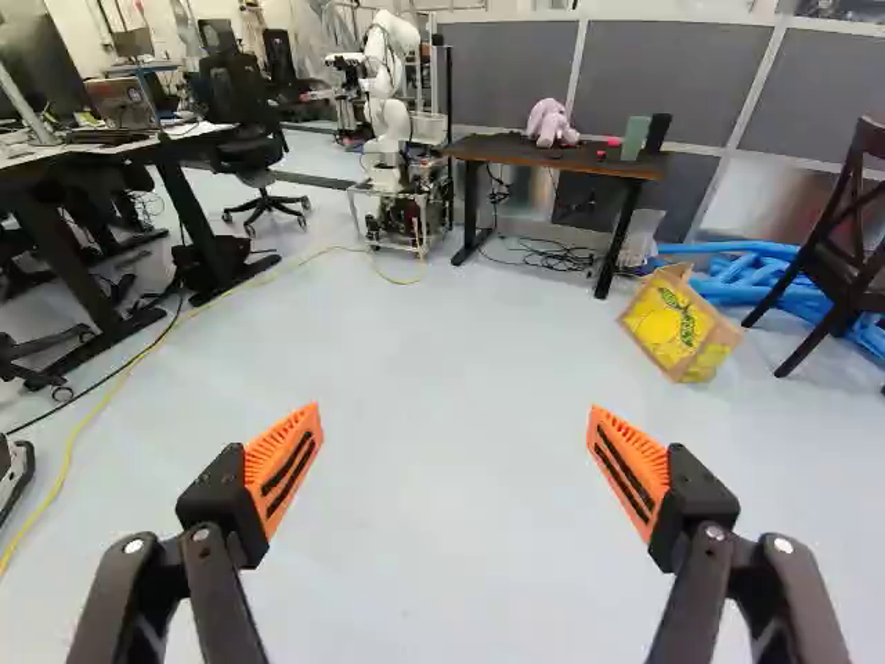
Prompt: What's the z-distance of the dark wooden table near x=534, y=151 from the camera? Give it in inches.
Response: about 63.1 in

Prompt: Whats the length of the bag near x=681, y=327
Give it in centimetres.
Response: about 45.3 cm

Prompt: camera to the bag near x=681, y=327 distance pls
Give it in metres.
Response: about 1.314 m

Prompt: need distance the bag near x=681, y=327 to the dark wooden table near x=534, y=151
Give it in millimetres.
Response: about 1054 mm

